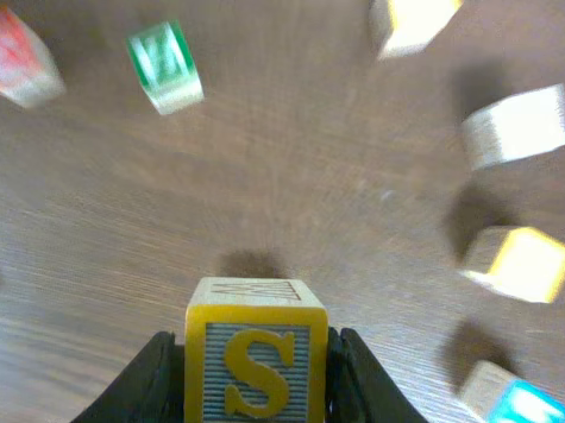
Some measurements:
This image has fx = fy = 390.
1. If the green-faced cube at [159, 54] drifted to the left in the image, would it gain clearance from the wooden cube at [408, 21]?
yes
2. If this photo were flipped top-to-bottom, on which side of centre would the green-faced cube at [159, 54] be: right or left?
left
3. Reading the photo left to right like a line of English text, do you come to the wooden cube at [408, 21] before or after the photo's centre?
after
